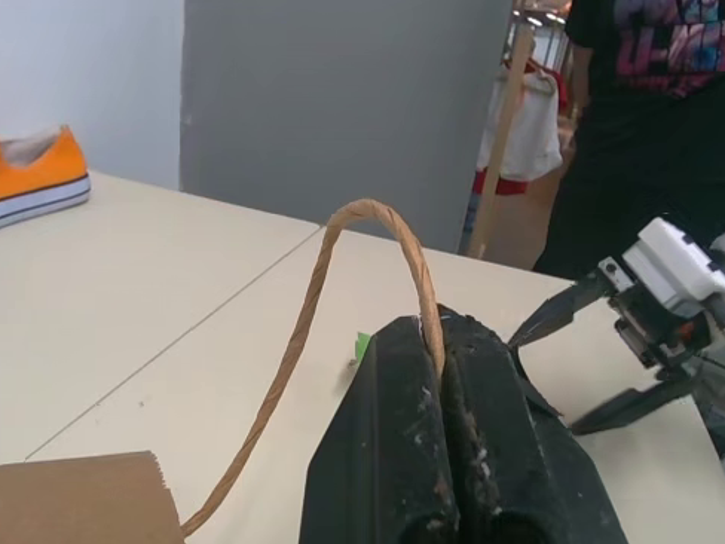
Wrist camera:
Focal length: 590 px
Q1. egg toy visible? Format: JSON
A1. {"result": false}

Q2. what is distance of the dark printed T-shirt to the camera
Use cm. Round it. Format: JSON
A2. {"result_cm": 86}

